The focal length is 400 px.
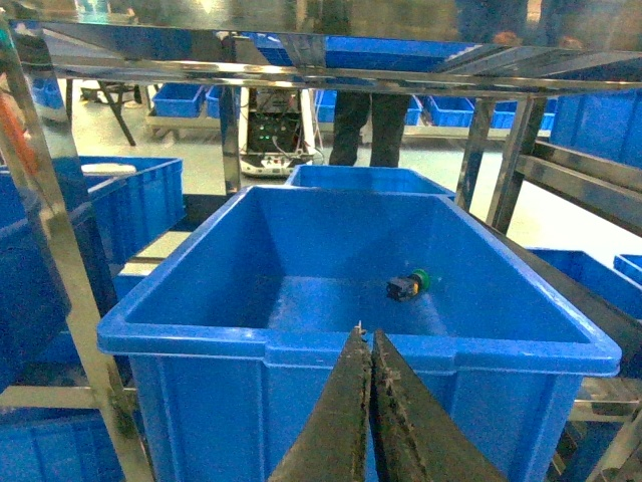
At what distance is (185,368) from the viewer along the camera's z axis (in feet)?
0.877

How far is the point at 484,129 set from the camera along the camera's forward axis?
1.036 m

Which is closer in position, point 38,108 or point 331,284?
point 38,108

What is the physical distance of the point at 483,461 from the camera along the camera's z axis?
0.063 meters

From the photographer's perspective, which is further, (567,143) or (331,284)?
(567,143)

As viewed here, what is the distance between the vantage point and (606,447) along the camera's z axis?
54.9 centimetres

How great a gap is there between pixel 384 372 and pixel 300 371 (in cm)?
19.2

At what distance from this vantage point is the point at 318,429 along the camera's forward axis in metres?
0.067

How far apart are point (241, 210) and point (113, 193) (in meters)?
0.273

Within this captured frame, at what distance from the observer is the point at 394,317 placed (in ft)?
2.087

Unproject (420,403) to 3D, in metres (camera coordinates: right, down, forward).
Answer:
(0.017, 0.028, 0.073)

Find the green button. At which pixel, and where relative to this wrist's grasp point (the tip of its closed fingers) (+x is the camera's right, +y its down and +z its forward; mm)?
(408, 286), offset (128, 41, 573)

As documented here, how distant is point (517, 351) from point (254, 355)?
0.168 meters

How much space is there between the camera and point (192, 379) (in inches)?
10.69

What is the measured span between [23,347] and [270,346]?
385mm

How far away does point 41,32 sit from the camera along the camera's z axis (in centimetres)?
31.9

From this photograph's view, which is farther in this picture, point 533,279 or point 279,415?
point 533,279

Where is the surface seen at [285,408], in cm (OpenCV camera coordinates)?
(-2.9, 11.1, 27.8)
